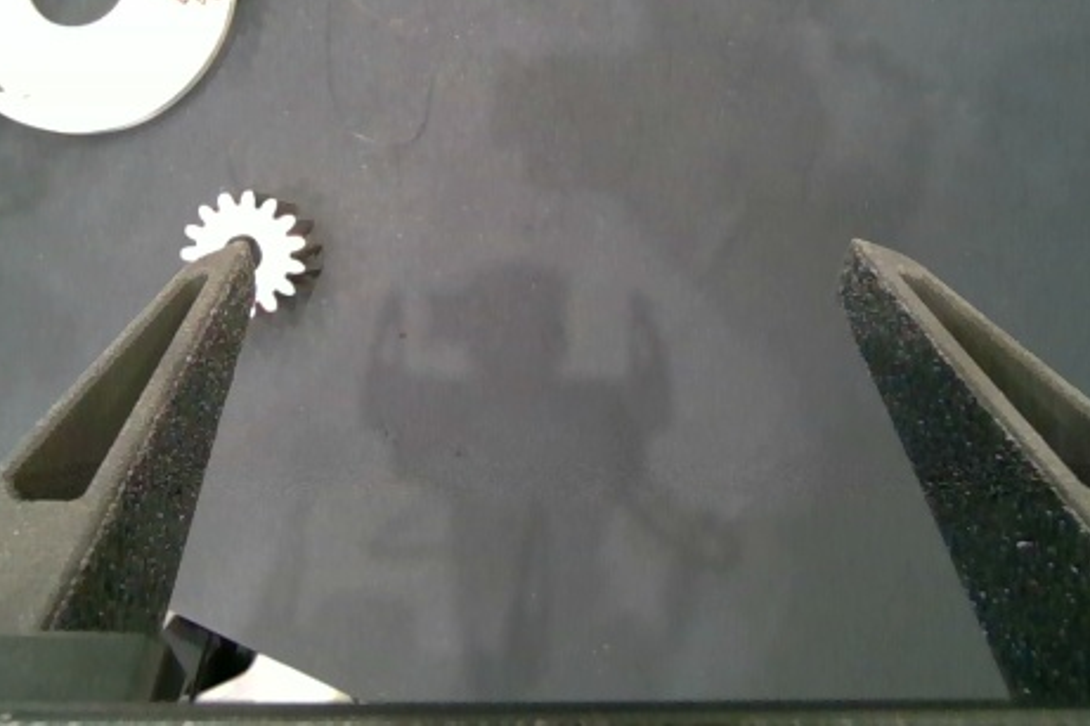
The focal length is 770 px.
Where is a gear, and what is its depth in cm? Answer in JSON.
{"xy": [247, 218], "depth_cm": 32.1}
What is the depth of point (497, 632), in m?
0.341
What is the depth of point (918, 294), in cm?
10.9
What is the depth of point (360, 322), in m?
0.335
